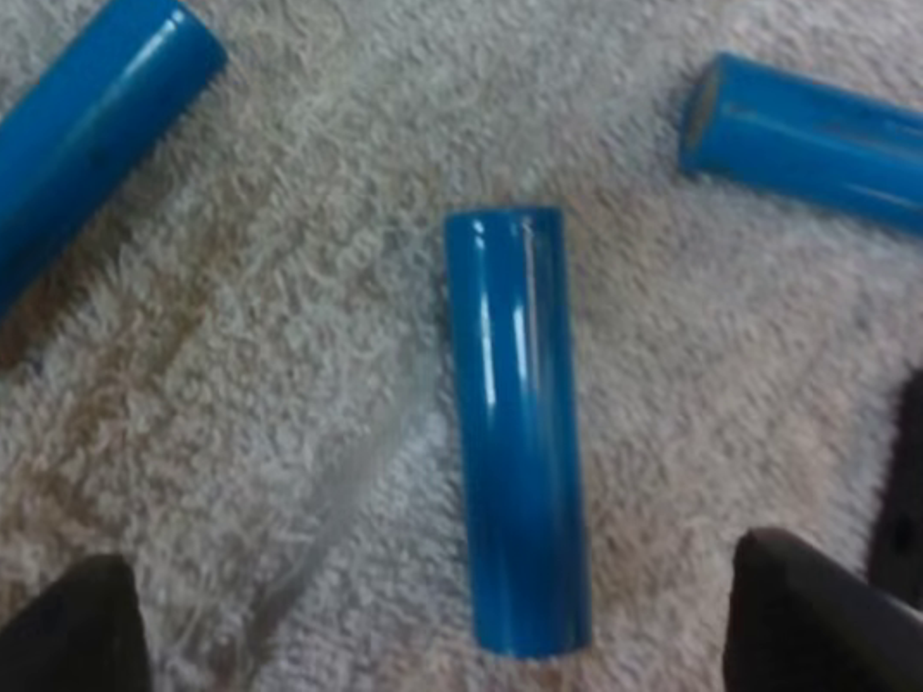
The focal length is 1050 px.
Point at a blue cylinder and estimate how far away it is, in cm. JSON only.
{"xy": [506, 261], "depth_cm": 15.1}
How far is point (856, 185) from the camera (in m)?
0.16
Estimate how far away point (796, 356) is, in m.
0.17
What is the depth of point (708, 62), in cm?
16.5
